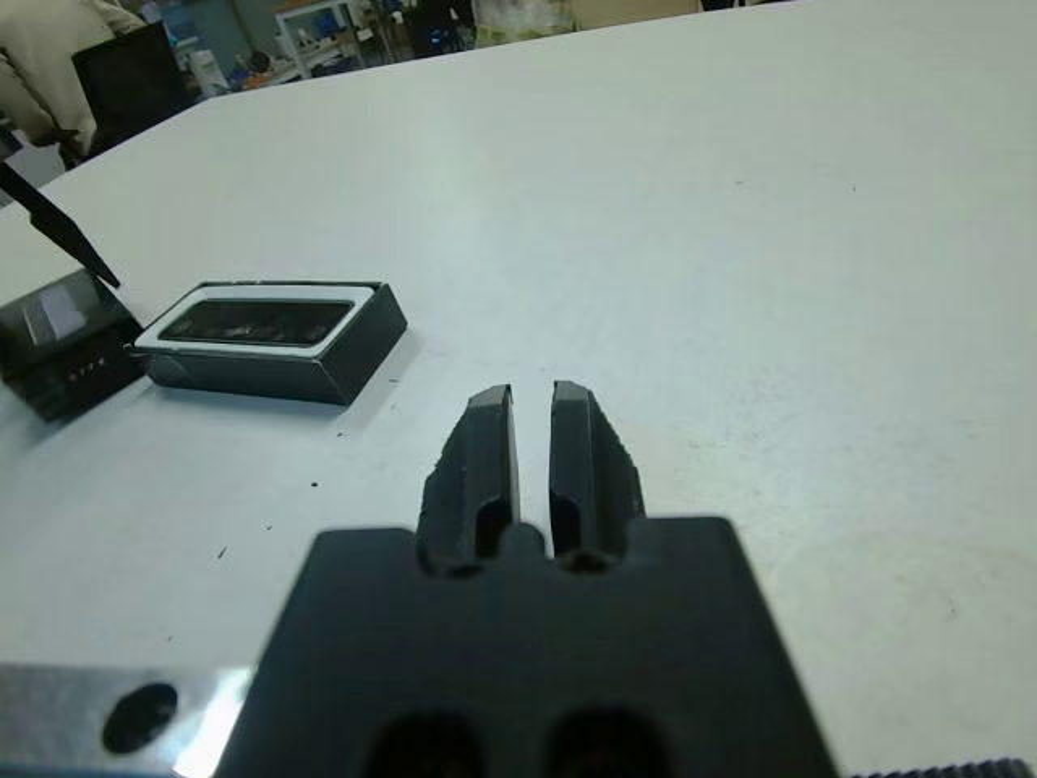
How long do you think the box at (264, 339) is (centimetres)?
Roughly 10.8 cm.
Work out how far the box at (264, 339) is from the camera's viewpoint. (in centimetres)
Looks like 18.1 cm.
